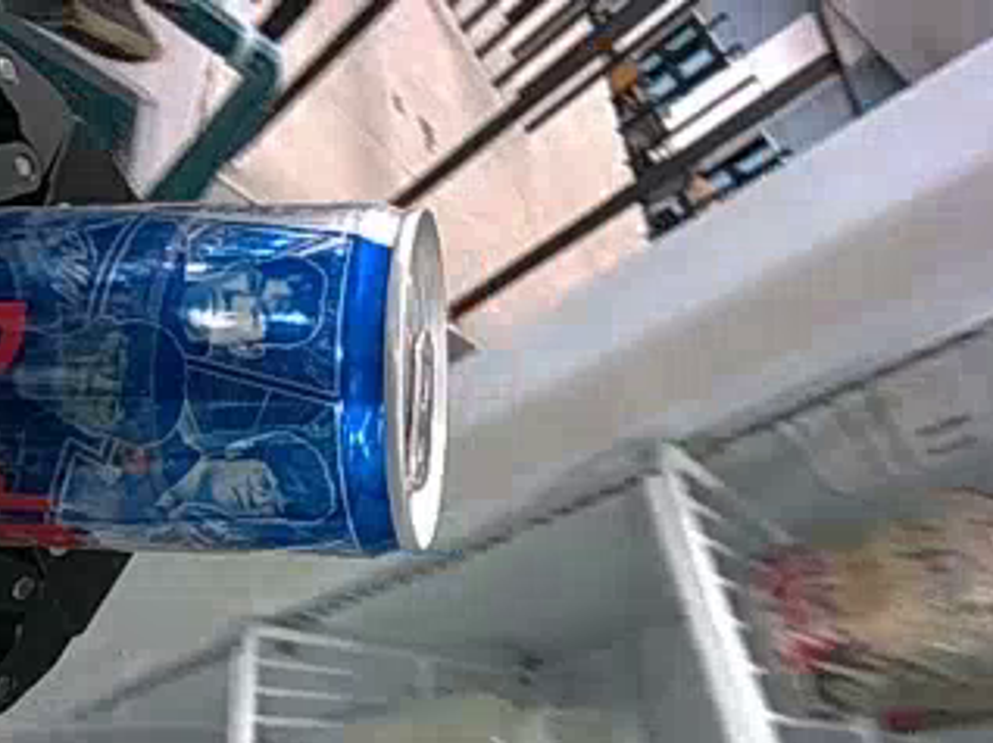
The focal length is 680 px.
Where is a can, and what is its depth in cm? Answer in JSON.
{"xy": [151, 376], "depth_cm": 9.7}
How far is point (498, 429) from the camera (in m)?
0.283
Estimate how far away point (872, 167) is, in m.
0.213
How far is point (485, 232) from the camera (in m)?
1.865
